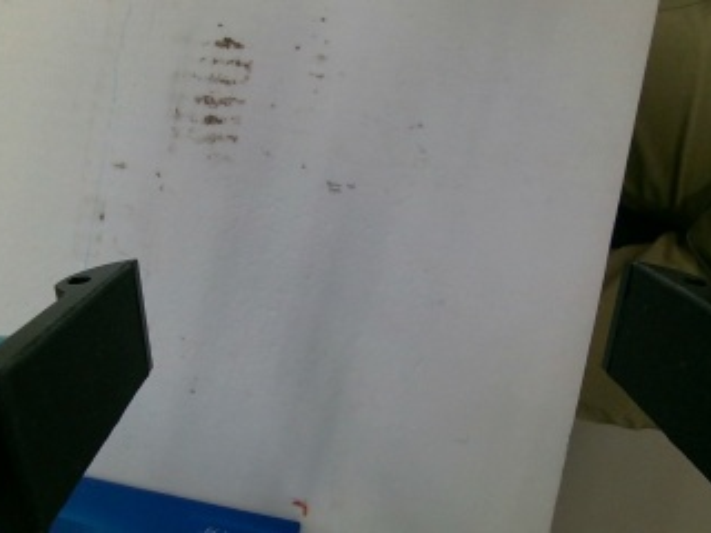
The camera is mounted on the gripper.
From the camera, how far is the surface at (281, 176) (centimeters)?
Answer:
Seen from the camera, the surface at (281, 176) lies at a depth of 27.7 cm.
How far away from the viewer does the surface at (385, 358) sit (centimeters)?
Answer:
The surface at (385, 358) lies at roughly 28.0 cm from the camera.
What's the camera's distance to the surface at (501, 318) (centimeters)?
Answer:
The estimated depth of the surface at (501, 318) from the camera is 28.1 cm.
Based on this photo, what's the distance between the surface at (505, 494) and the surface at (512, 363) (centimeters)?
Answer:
The distance from the surface at (505, 494) to the surface at (512, 363) is 7.7 cm.
